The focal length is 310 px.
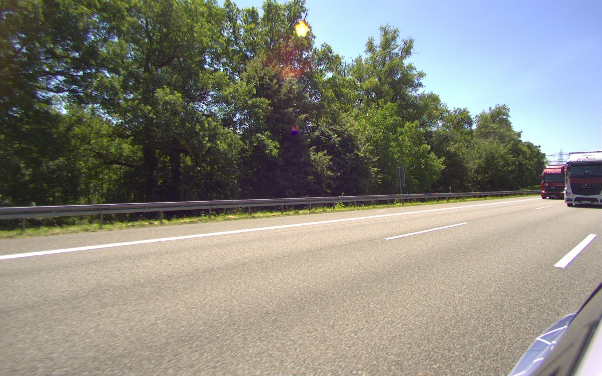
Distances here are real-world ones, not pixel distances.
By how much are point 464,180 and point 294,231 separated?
142 feet

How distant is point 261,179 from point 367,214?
12.9 metres

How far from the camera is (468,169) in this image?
44.5 meters

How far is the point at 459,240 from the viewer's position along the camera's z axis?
8.25m

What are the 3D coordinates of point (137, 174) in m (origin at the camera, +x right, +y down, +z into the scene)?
(-10.75, -0.64, 20.96)

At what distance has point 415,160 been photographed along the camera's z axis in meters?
39.3

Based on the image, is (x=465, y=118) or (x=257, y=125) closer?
(x=257, y=125)

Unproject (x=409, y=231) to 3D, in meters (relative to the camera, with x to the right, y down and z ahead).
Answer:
(3.58, 1.43, 9.86)

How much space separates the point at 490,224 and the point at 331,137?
19.3 m

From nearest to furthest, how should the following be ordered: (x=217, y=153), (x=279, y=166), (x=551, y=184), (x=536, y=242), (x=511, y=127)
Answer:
(x=536, y=242)
(x=217, y=153)
(x=279, y=166)
(x=551, y=184)
(x=511, y=127)

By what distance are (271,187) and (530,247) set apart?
18772mm

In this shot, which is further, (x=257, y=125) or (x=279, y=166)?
(x=279, y=166)

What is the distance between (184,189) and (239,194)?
4186mm

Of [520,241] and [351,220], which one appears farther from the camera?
[351,220]

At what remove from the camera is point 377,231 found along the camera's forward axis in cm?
981

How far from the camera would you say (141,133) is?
19786mm

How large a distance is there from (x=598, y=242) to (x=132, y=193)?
24988 millimetres

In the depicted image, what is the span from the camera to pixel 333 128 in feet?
101

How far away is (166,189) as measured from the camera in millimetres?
23507

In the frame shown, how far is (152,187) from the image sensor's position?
2188cm

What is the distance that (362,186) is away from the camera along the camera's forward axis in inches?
1070

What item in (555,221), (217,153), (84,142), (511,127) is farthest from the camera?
(511,127)

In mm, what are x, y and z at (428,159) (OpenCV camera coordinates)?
(14978, -2719, 35408)
